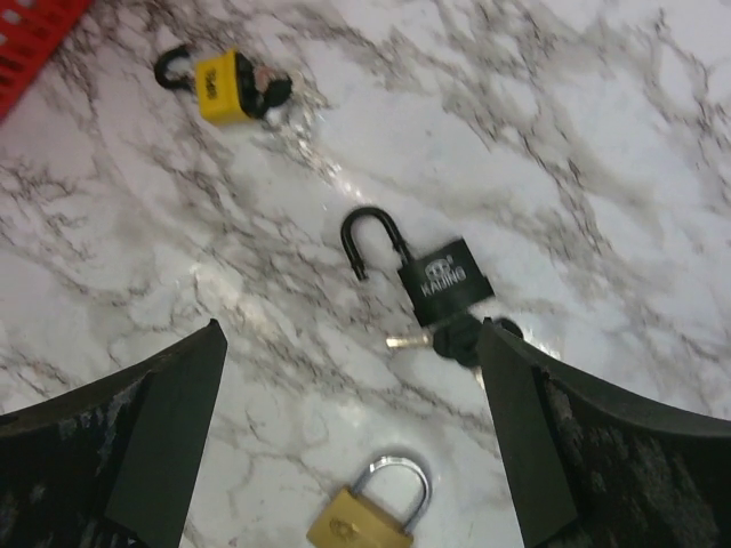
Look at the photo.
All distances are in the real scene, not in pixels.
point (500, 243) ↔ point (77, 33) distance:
376mm
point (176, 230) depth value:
357mm
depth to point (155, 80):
353mm
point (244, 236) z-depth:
351mm
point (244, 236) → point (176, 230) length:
57mm
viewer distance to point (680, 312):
320mm
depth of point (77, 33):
359mm
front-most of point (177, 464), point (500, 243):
point (177, 464)
